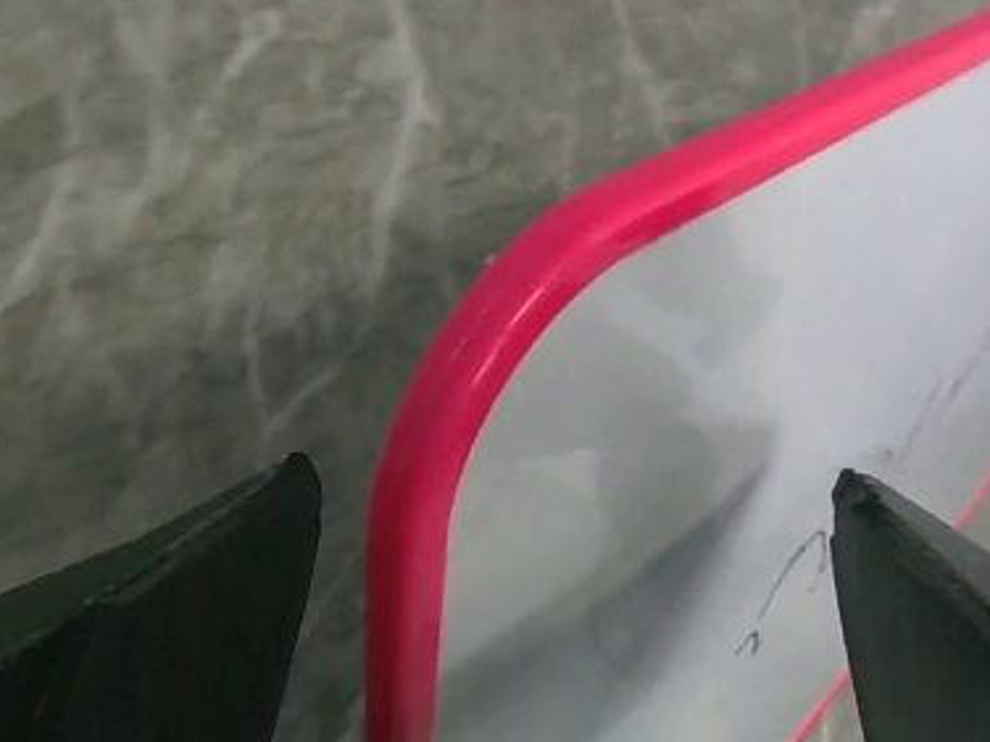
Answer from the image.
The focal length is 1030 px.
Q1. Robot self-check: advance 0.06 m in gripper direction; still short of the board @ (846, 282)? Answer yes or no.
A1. No.

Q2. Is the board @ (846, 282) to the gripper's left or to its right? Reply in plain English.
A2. Right, judging by the image.

